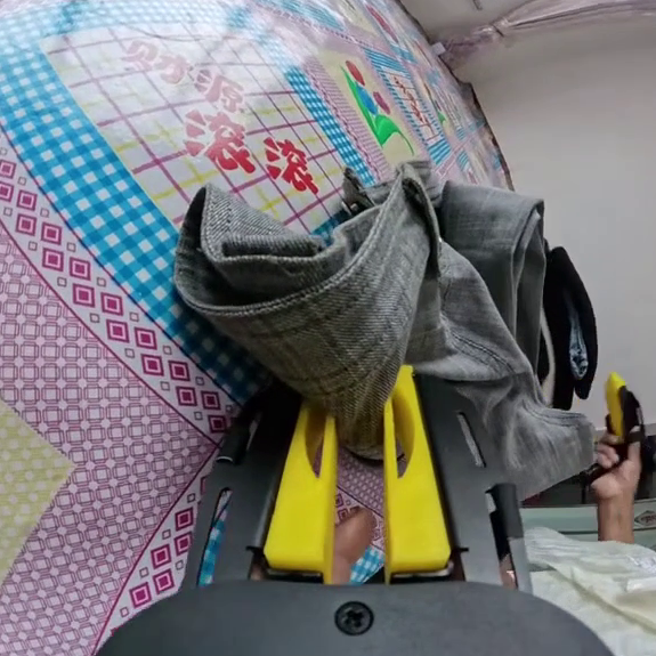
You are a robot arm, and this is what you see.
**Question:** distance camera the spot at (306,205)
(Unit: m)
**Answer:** approx. 0.175 m

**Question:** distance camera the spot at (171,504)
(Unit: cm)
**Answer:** approx. 9.0 cm

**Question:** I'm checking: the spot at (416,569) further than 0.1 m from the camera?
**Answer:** no

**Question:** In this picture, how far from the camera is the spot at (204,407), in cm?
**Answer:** approx. 10.9 cm

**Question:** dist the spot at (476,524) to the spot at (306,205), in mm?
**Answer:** approx. 167 mm

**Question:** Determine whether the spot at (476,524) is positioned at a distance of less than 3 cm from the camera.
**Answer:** no

